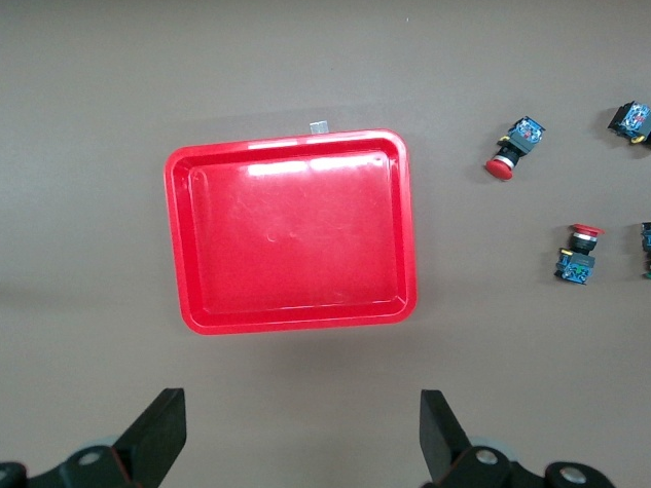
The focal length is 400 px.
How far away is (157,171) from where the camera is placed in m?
0.572

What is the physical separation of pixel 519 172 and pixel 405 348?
11.79 inches

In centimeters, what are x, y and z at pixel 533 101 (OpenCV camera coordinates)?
(28.4, -19.6, 54.1)

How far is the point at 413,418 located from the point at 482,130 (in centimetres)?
43.1

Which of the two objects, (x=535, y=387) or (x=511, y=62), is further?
(x=535, y=387)

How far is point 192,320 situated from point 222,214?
0.154 m

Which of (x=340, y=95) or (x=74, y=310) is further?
(x=74, y=310)

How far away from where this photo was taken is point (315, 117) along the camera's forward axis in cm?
55.4

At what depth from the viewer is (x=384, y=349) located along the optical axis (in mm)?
587

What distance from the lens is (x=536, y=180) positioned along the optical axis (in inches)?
21.79

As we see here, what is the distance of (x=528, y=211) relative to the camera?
1.832 feet

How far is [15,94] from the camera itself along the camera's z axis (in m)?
0.571

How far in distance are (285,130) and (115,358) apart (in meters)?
0.429

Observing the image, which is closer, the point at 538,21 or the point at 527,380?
the point at 538,21

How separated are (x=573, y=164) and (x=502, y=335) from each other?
10.26 inches

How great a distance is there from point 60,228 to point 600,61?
0.797m

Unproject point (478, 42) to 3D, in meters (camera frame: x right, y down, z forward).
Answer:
(0.207, -0.273, 0.536)

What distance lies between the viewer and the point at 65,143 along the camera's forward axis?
1.887 feet

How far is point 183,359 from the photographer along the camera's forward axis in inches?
23.73

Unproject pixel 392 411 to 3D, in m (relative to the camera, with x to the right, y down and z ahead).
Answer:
(0.101, 0.253, 0.596)

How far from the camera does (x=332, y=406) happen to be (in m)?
0.600
